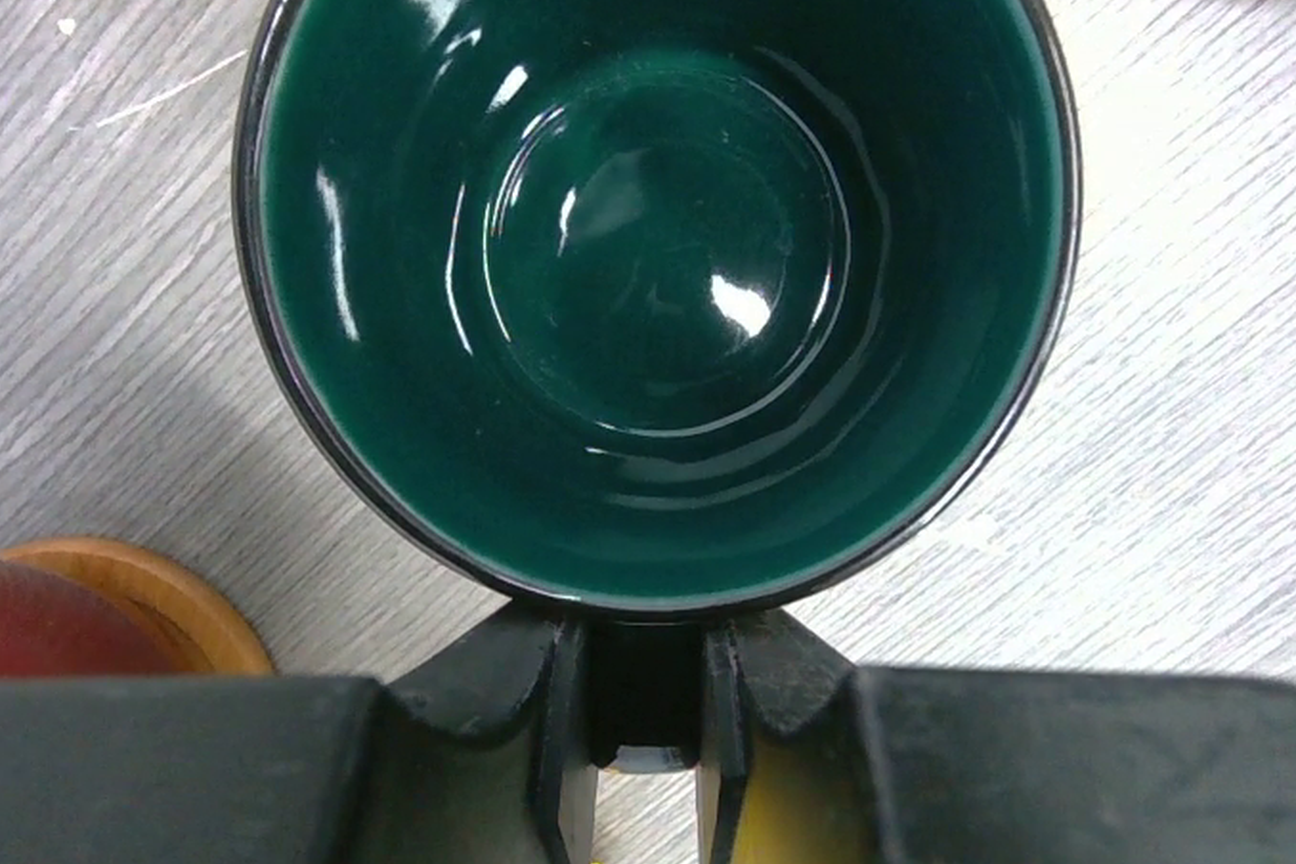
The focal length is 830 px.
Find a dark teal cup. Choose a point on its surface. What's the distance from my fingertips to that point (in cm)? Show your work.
Where the fingertips would meet: pixel (643, 546), depth ≈ 14.9 cm
Dark teal cup: pixel (660, 222), depth ≈ 13.9 cm
Ahead = object depth - fingertip depth = 13.9 - 14.9 = -1.0 cm
Right of the fingertips ≈ 0.3 cm
Down from the fingertips ≈ -5.6 cm
Total distance = sqrt(ahead^2 + right^2 + down^2) = sqrt((-1.0)^2 + 0.3^2 + (-5.6)^2) = 5.7 cm
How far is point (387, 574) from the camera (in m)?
0.204
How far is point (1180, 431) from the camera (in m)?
0.192
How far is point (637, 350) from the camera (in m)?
0.144
